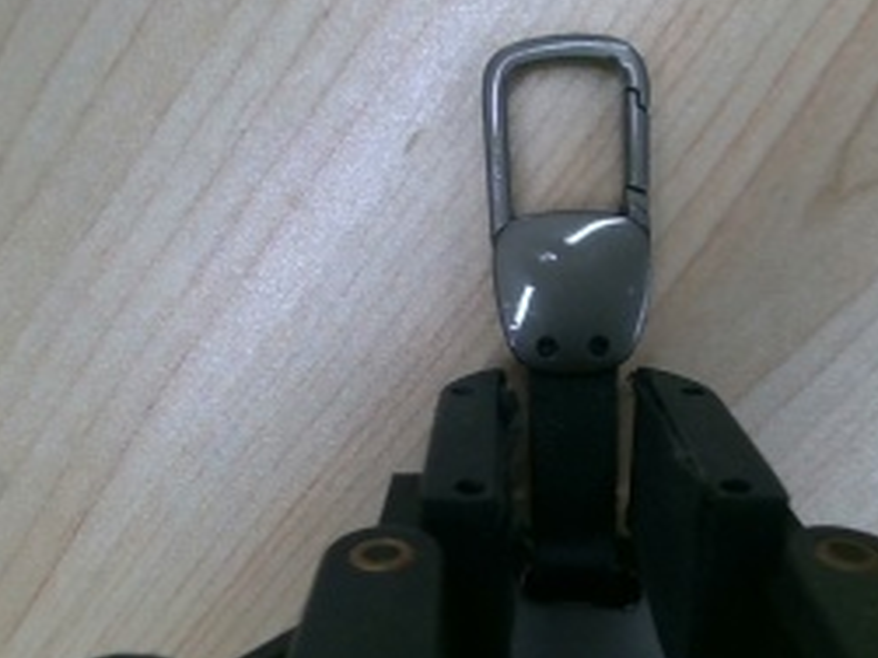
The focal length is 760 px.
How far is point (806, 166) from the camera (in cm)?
10.2
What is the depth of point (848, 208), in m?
0.103
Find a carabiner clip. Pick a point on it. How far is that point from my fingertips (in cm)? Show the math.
Where the fingertips would meet: pixel (558, 442), depth ≈ 11.4 cm
Carabiner clip: pixel (571, 257), depth ≈ 8.4 cm
Ahead = object depth − fingertip depth = 8.4 − 11.4 = -3.0 cm
Right of the fingertips ≈ -0.1 cm
Down from the fingertips ≈ -2.2 cm
Distance = √(ahead² + right² + down²) = √((-3.0)² + (-0.1)² + (-2.2)²) = 3.7 cm
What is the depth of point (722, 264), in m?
0.106
